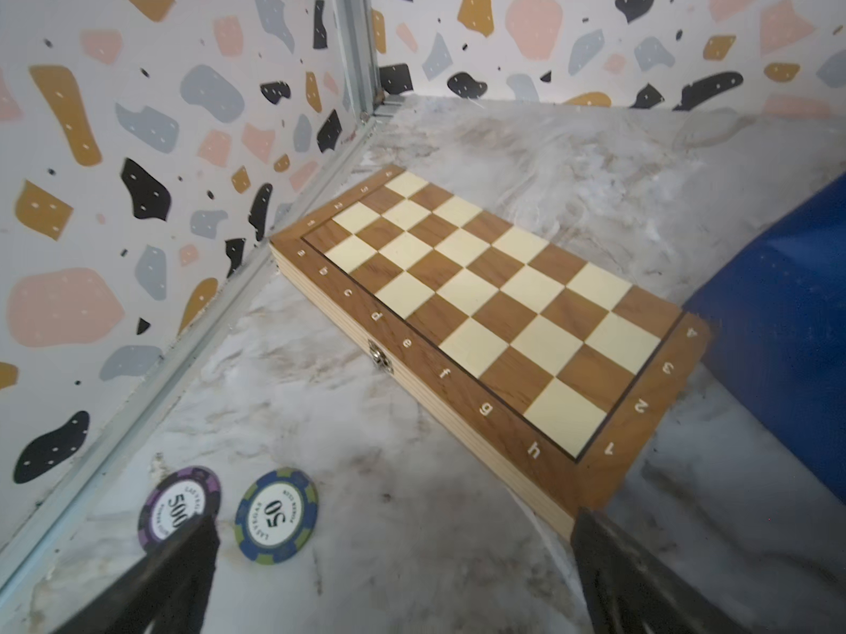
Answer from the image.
- Estimate the straight-line distance from the gripper tips to the blue poker chip seen at 276,514.
- 103 mm
- What's the left-right separation from the fingertips to the purple poker chip seen at 179,506?
- left: 109 mm
- tcp to the purple poker chip seen at 179,506 along the approach axis, how far
- 61 mm
- How much should the hand move in the plane normal to the approach direction to point right at the folded wooden chessboard seen at 489,310?
- right: 51 mm, up: 8 mm
- Would the folded wooden chessboard seen at 489,310 remain out ahead of the end effector after it moves 200 mm forward? (Y/N)
- N
